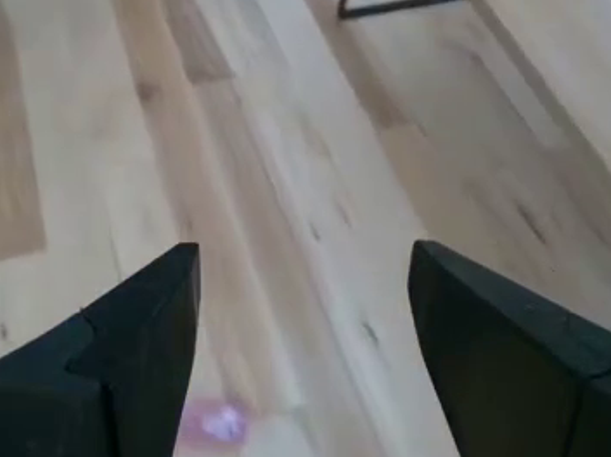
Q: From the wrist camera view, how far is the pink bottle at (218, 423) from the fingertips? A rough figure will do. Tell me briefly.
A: 0.26 m.
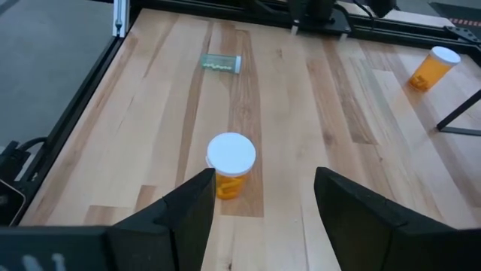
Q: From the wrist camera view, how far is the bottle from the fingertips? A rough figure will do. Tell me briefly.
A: 0.11 m.
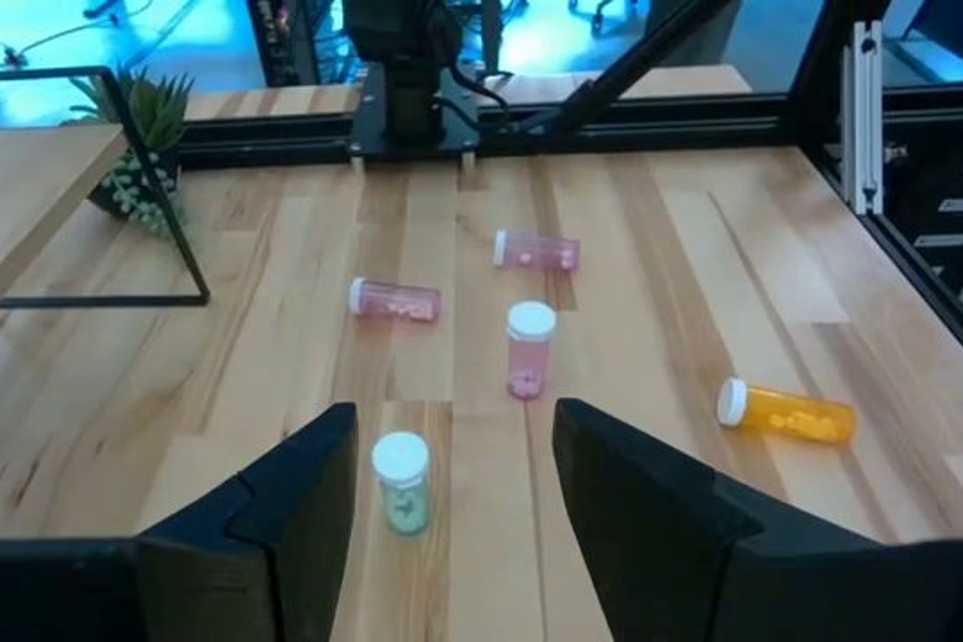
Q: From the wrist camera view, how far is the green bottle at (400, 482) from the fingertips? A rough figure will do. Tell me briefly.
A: 0.16 m.
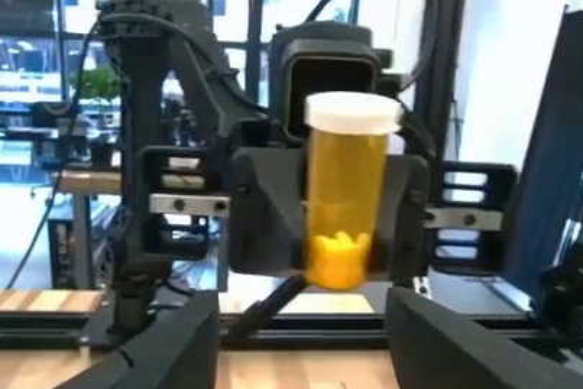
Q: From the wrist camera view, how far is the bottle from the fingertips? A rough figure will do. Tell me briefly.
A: 0.05 m.
